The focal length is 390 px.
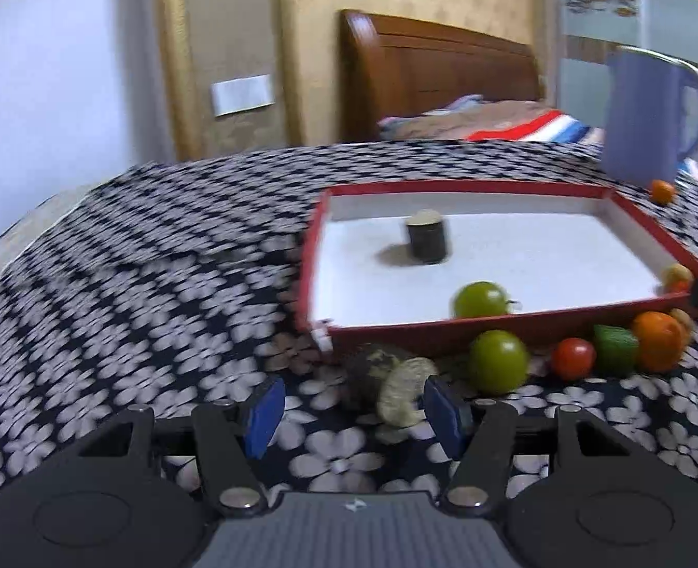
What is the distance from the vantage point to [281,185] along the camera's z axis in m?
0.498

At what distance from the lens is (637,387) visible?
0.568ft

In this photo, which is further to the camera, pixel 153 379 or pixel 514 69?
pixel 514 69

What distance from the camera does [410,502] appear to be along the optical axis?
5.8 centimetres

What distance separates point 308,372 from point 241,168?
1.470 feet

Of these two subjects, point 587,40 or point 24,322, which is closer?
point 24,322

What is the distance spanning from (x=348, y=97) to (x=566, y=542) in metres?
1.392

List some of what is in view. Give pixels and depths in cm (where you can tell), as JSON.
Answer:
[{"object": "dark stubby cylinder", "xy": [390, 383]}, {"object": "green tomato", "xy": [480, 300], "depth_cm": 21.8}, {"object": "red tomato", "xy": [572, 359], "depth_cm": 18.8}]

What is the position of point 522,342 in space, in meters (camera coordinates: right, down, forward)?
(0.101, 0.034, 0.208)

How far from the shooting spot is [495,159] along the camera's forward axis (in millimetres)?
568

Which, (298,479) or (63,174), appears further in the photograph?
(63,174)

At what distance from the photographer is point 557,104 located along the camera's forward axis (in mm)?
2957

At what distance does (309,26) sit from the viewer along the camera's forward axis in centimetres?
104.8

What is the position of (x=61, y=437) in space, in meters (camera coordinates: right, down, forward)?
(-0.167, 0.087, 0.166)

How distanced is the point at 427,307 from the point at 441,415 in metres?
0.158

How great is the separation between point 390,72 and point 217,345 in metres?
1.287

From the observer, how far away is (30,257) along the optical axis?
39.0cm

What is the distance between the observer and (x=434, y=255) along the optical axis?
0.985 feet
